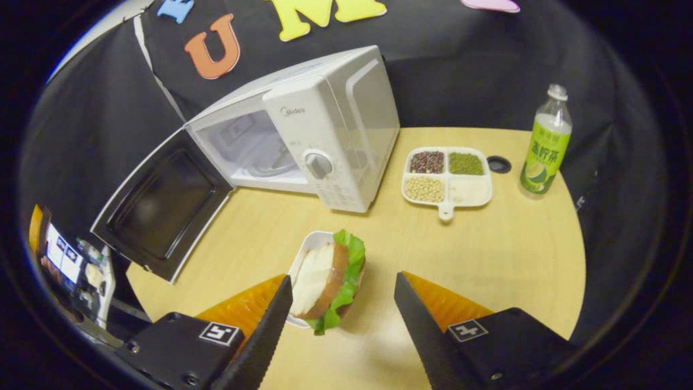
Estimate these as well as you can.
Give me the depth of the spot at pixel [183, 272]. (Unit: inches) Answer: The camera is 15.1 inches from the spot at pixel [183, 272].
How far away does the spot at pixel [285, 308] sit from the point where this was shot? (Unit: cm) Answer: It's about 11.5 centimeters away.
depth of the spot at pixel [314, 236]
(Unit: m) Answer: 0.318 meters from the camera.
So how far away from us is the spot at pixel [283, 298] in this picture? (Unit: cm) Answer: Depth: 11.5 centimeters.
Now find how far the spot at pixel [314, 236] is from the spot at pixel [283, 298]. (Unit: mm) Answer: Estimated: 203 millimeters.
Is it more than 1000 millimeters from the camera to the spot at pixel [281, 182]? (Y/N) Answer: N
